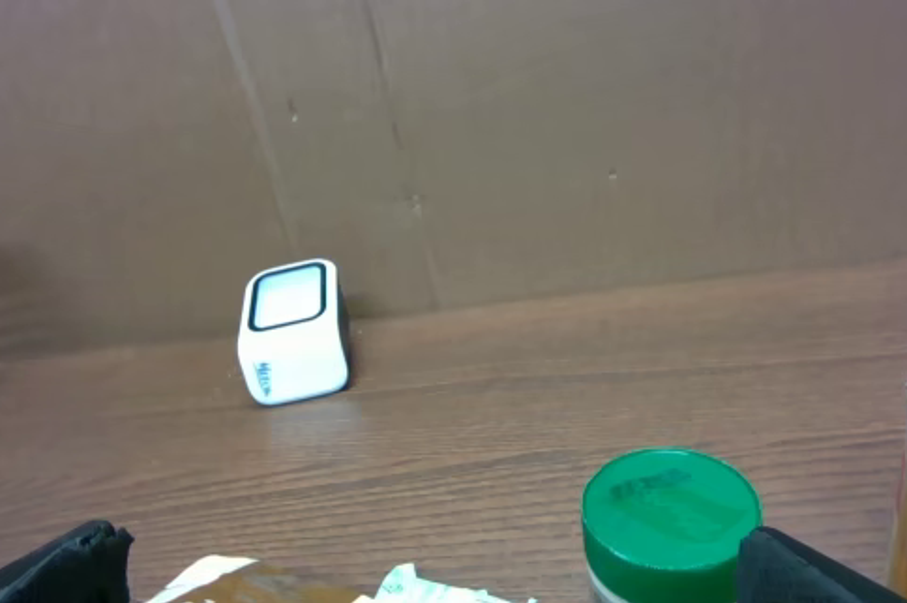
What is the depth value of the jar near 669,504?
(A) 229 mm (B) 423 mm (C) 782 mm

A

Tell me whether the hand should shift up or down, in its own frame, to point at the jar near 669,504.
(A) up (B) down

B

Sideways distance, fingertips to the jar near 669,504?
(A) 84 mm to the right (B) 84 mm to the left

A

